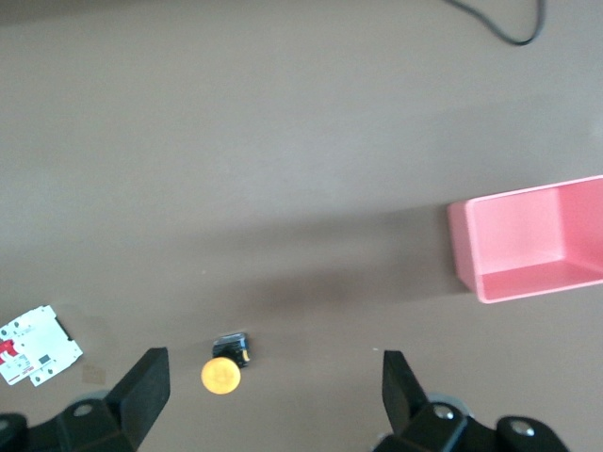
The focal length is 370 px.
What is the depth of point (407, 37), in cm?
41.7
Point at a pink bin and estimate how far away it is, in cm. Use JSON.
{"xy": [526, 242], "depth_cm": 43.4}
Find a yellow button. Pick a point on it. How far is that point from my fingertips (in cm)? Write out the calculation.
Where the fingertips would meet: pixel (279, 360), depth ≈ 16.4 cm
Yellow button: pixel (220, 374), depth ≈ 36.9 cm
Forward = object depth − fingertip depth = 36.9 − 16.4 = 20.5 cm
Right of the fingertips ≈ -7.3 cm
Down from the fingertips ≈ 9.0 cm
Distance = √(forward² + right² + down²) = √(20.5² + (-7.3)² + 9.0²) = 23.5 cm
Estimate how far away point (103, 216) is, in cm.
43.8
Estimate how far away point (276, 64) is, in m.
0.421
